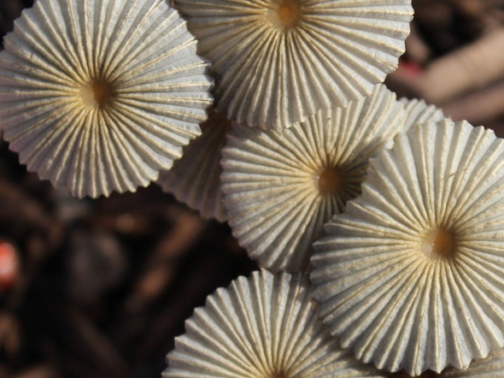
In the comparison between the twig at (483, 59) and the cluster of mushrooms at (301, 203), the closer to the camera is the cluster of mushrooms.
